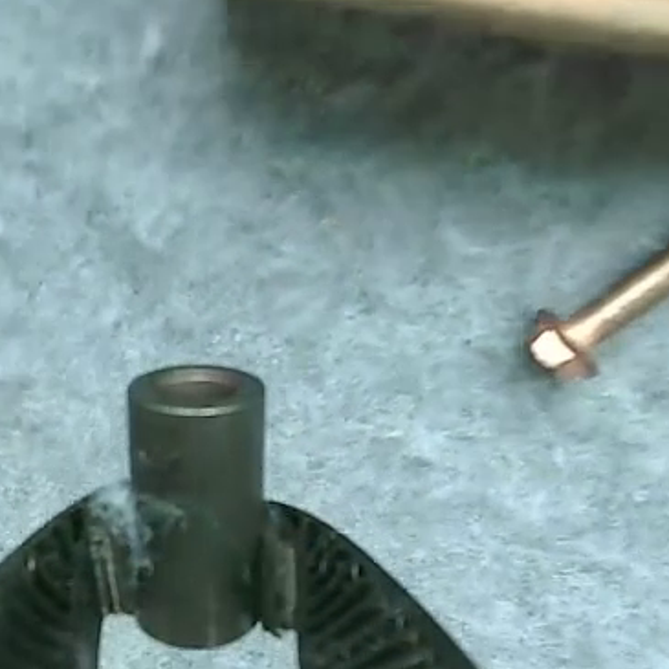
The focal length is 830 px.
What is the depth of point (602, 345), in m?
0.206
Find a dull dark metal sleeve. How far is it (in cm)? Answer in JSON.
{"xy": [197, 416], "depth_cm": 9.7}
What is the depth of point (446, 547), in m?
0.228
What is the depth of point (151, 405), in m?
0.099
